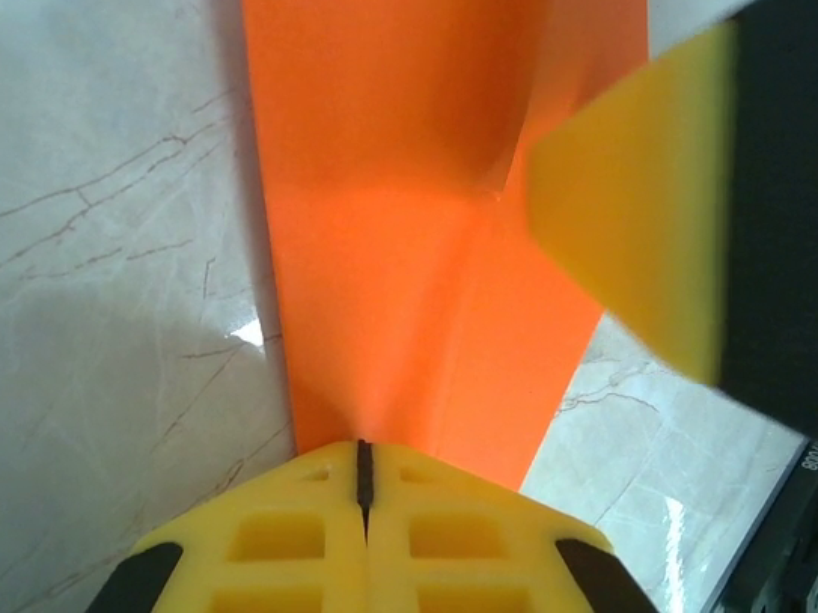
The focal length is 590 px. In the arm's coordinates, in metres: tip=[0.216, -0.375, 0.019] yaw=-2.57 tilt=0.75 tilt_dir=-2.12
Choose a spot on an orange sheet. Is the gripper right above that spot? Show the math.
Orange sheet: at (421, 17)
Where the gripper would land: (356, 471)
Gap right in the picture ≈ 0.009 m
Gap up in the picture ≈ 0.069 m
Picture right, in the arm's axes = (cos(yaw), sin(yaw)) = (cos(-2.57), sin(-2.57)) = (-0.841, -0.541)
Picture up, in the arm's axes = (-sin(yaw), cos(yaw)) = (0.541, -0.841)
Move = gap right · picture right + gap up · picture up = 0.009 · (-0.841, -0.541) + 0.069 · (0.541, -0.841) = (0.030, -0.063) m
Target = tip + move = (0.216, -0.375) + (0.030, -0.063) = (0.246, -0.438) m
Length of the move = √(0.030² + (-0.063)²) = 0.070 m
Lined up (within 0.02 m)? 0.070 ≥ 0.02, so no
